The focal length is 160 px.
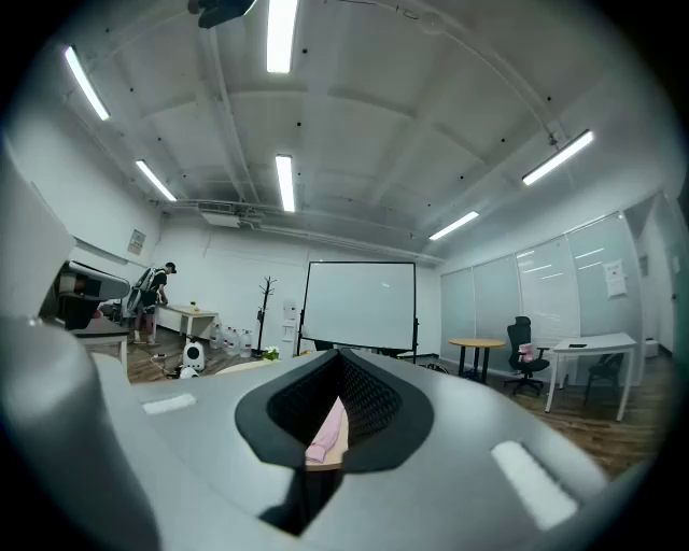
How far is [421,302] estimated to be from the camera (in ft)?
13.66

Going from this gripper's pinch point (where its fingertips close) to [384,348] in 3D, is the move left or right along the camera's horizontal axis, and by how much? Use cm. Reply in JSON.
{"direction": "right", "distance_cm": 43.7}

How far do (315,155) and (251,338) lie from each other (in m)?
3.79

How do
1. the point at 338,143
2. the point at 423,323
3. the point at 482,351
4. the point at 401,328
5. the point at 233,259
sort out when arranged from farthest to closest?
the point at 423,323
the point at 233,259
the point at 482,351
the point at 338,143
the point at 401,328

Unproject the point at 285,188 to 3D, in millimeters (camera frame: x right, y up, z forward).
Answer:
(-817, 1208, 2189)

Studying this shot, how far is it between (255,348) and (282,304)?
1.13 metres

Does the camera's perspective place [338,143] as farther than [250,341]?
No

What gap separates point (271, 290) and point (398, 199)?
11.718 feet

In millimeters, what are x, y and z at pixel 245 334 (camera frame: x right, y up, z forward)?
(-1977, -1321, 2978)

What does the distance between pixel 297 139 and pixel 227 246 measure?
2951mm

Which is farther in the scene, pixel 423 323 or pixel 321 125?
pixel 423 323

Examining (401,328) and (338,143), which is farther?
(338,143)

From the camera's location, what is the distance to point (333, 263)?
1.84 metres

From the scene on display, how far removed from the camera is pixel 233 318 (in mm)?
3126

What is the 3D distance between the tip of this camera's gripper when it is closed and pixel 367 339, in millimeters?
1601

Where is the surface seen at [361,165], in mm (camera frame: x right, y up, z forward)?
(367, 1945, 2684)

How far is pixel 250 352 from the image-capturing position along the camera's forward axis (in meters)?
2.89

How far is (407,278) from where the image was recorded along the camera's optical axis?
1599mm

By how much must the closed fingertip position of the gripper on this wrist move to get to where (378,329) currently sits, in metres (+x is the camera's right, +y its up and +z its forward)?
(0.377, -0.538, 1.441)

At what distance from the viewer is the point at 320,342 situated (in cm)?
191.4

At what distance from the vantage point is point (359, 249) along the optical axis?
4.17 m

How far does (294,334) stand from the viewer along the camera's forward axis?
3219mm

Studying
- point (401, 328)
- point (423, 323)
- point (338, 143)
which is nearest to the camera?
point (401, 328)

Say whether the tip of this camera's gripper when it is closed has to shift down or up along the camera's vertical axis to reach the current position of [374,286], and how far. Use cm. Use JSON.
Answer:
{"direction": "down", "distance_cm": 11.5}

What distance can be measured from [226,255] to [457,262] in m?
5.89

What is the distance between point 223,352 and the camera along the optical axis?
2.64 metres

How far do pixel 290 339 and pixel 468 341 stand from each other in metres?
3.37
